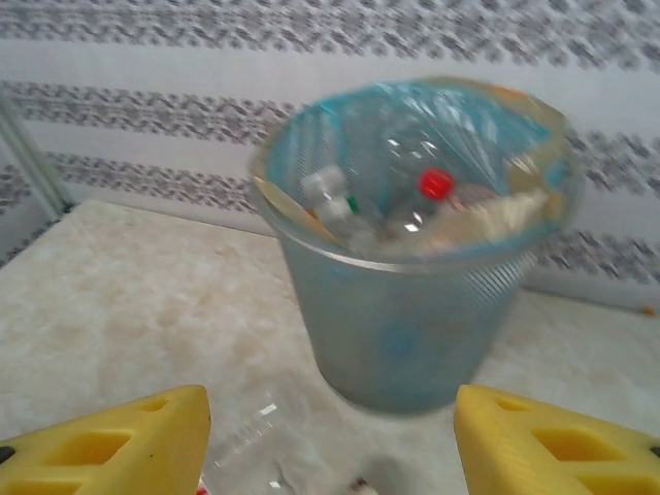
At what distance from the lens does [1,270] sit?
683mm

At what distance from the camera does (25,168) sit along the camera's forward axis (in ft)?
2.479

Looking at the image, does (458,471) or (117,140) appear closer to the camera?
(458,471)

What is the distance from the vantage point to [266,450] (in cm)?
44.7

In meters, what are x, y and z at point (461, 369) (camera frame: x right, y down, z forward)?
(0.127, 0.114, 0.390)

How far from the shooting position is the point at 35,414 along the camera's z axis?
0.496m

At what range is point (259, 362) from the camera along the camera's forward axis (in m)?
0.527

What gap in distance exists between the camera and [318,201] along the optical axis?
381 millimetres

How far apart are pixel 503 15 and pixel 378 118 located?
0.485 feet

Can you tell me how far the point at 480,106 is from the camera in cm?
38.6

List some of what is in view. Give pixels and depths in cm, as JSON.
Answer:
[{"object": "bin", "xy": [436, 186], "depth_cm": 37.7}]

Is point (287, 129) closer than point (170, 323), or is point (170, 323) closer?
point (287, 129)

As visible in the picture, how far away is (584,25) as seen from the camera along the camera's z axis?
36.6 cm

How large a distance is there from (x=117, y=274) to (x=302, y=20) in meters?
0.482

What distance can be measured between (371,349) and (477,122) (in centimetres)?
24.0

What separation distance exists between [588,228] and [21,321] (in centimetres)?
80.4

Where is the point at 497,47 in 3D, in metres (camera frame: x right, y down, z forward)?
(0.167, -0.204, 0.401)

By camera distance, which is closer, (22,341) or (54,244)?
(22,341)
